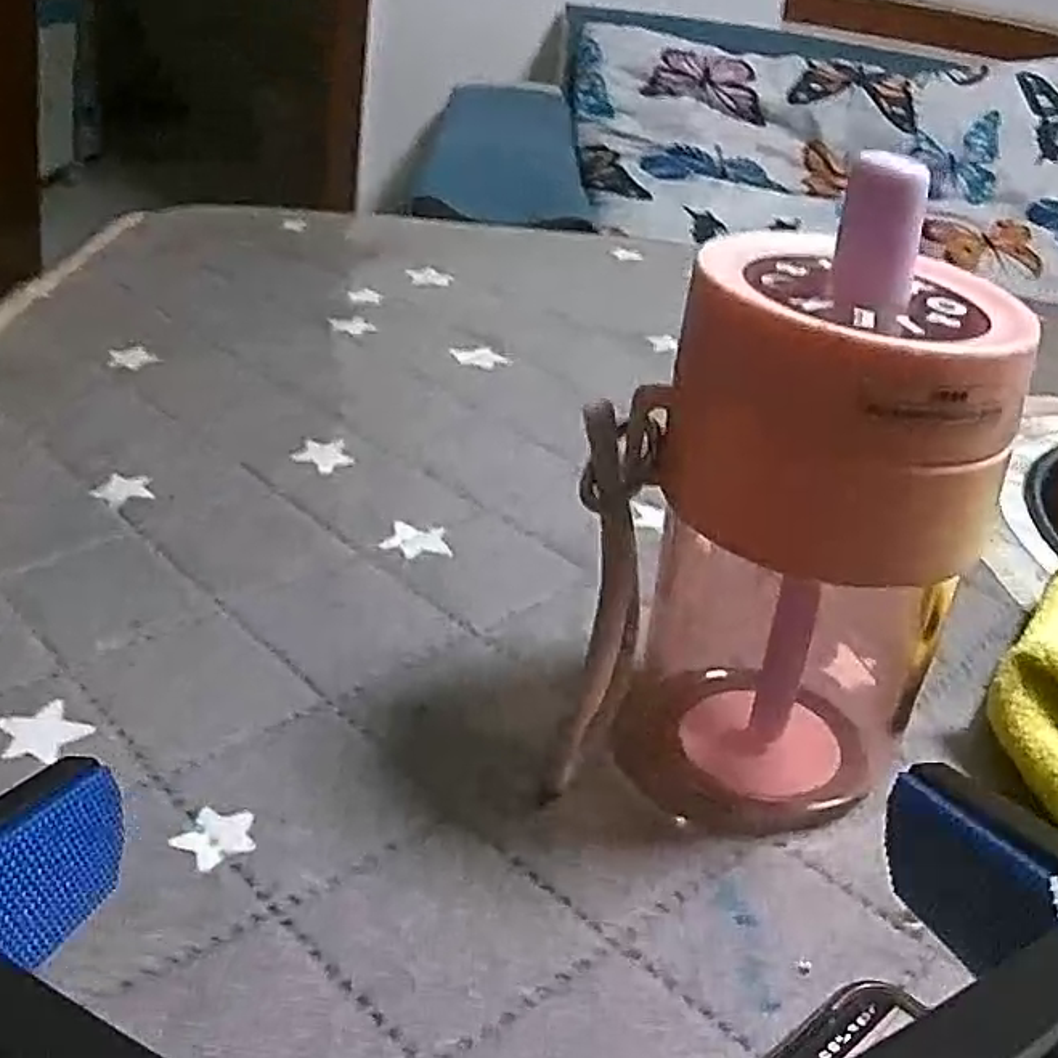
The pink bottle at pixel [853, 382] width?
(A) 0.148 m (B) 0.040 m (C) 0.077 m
C
